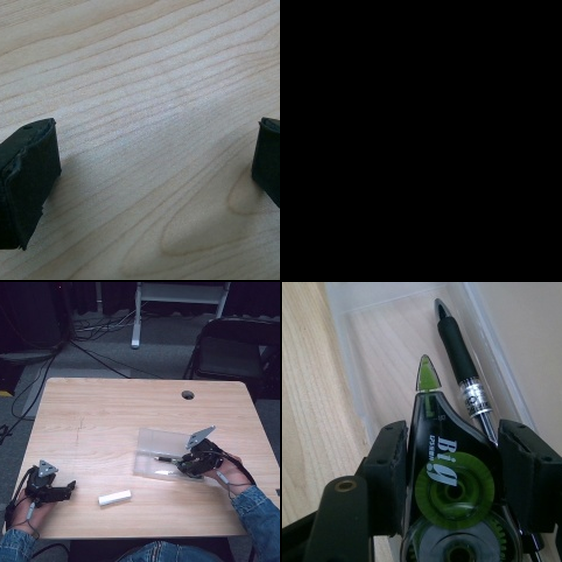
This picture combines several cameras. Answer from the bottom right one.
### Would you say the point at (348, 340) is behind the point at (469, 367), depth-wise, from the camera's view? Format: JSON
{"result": true}

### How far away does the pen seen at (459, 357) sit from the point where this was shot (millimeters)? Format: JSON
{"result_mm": 133}

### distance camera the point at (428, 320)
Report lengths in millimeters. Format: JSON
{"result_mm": 153}

